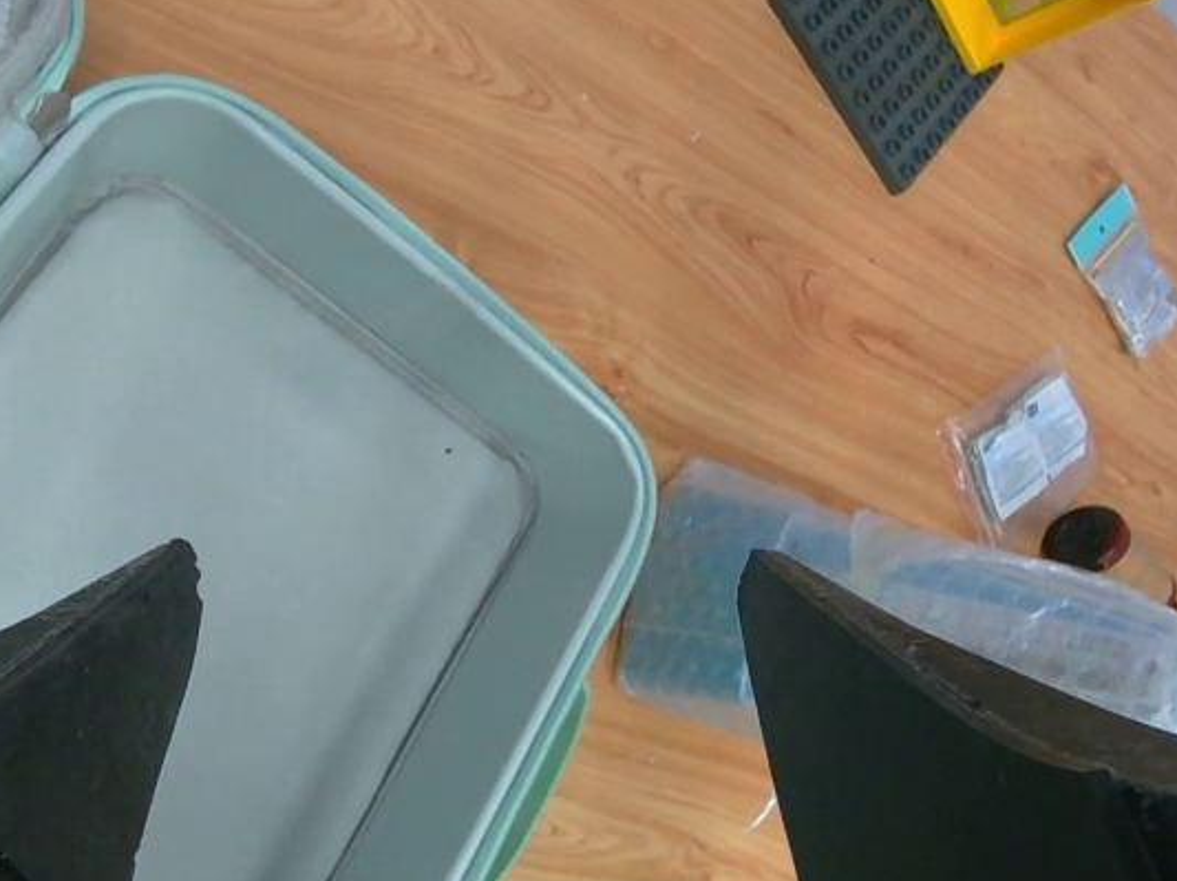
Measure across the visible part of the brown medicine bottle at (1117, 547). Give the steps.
Physical span ≈ 6.7 cm
Edges: (1051, 522), (1166, 567)
Span in pixels = √((1166 - 1051)² + (567 - 522)²) = 123 px
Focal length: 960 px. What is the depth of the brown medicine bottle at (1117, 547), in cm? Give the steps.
Depth = focal length · physical span / span in pixels = 960 · 6.7 / 123 = 52.3 cm
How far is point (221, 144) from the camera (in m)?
0.295
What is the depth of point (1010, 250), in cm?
56.9
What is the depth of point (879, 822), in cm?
9.9
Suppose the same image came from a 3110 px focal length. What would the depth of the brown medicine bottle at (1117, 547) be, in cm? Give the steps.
Depth = focal length · physical span / span in pixels = 3110 · 6.7 / 123 = 169.4 cm
